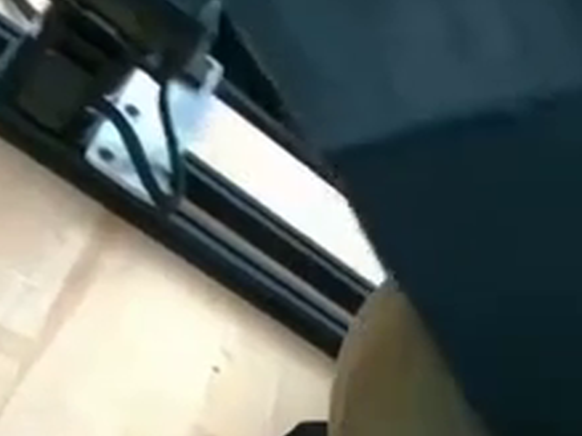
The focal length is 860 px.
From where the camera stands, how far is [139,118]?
558 mm

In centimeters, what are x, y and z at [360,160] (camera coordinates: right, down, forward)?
(0.6, -0.5, 7.3)

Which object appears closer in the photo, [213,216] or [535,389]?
[535,389]

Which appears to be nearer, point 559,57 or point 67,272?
point 559,57

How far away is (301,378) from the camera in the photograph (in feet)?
1.791

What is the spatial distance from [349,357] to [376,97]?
34 millimetres

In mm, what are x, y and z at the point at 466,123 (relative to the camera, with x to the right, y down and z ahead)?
(15, -8, 72)

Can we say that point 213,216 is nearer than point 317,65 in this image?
No

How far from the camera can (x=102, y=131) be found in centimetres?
53.5

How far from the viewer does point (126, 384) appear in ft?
1.501

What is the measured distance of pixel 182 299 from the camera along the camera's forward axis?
52.4 cm

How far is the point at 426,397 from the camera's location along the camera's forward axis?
0.276ft

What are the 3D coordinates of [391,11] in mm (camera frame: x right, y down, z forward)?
(9, -18, 76)

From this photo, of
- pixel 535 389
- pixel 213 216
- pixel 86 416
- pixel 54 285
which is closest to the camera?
pixel 535 389

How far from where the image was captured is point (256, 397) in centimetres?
51.2

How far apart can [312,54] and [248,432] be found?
1.434 feet

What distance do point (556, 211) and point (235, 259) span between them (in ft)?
1.601

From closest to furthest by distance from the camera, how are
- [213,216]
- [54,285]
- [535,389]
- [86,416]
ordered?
[535,389]
[86,416]
[54,285]
[213,216]

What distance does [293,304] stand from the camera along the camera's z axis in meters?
0.565

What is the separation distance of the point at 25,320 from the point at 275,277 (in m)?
0.175

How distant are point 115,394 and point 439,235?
0.400m

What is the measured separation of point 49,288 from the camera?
46.7 cm
